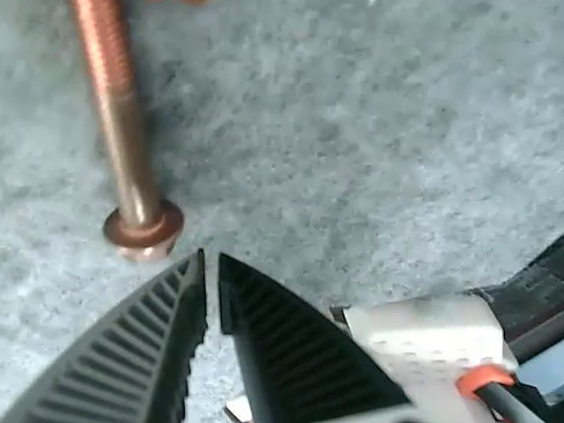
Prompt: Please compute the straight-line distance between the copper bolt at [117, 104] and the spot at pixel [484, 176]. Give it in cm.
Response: It's about 10.8 cm.

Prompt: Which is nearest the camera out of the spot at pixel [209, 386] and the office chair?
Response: I don't see any office chair in this image.

